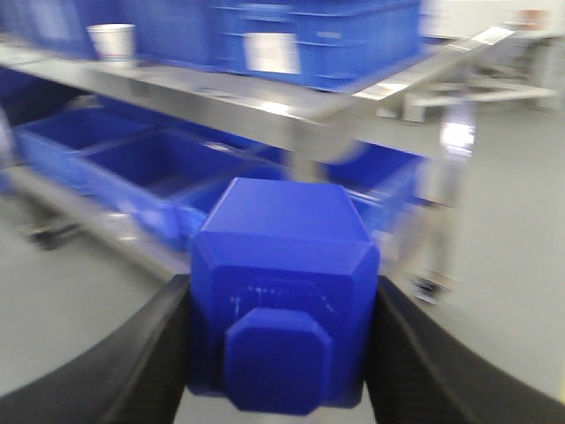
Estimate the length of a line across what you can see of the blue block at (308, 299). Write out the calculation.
True span ≈ 4.4 cm
Endpoints: (191, 290), (372, 304)
Span in pixels = √((372 - 191)² + (304 - 290)²) = 182 px
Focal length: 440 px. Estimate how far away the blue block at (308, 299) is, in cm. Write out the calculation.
Depth = focal length × true span / span in pixels = 440 × 4.4 / 182 = 10.6 cm
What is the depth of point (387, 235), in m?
1.118
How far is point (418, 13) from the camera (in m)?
0.953
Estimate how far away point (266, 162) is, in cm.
135.4
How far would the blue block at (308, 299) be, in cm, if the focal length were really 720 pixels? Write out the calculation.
Depth = focal length × true span / span in pixels = 720 × 4.4 / 182 = 17.4 cm
